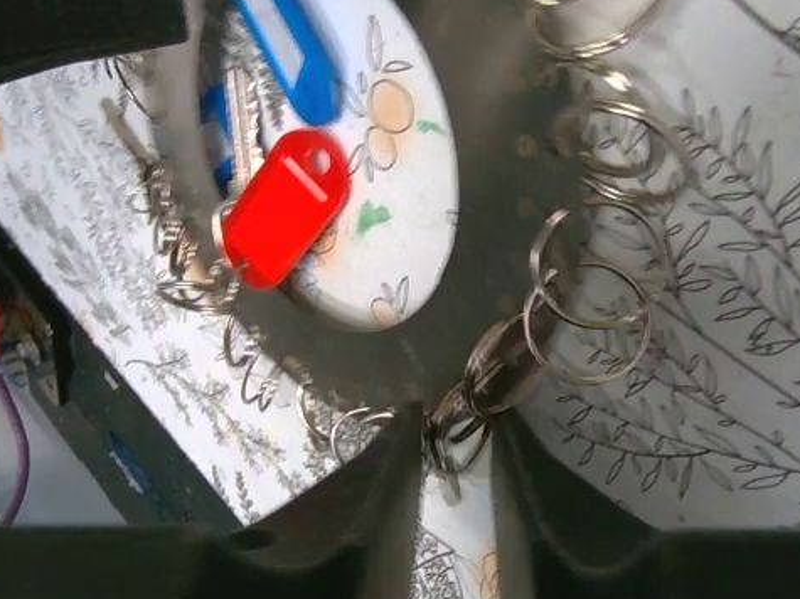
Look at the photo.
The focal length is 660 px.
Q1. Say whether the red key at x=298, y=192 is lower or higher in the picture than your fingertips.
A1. Higher

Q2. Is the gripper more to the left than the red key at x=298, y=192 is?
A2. No

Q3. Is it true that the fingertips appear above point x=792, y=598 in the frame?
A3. Yes

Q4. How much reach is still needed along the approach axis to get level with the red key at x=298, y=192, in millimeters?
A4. Approx. 48 millimeters

